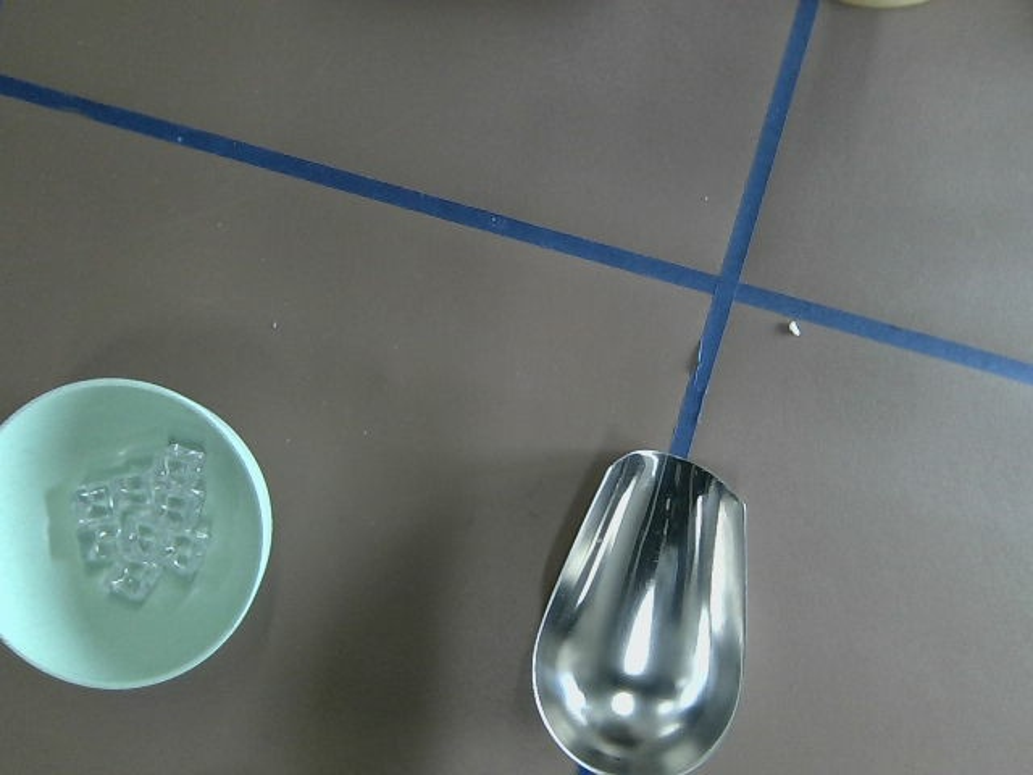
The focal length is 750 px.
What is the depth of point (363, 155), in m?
0.377
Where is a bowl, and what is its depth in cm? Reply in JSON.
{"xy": [94, 638], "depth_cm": 35.2}
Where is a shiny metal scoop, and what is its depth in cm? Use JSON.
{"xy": [639, 641], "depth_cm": 35.1}
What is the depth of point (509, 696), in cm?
37.8
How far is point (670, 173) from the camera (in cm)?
37.7
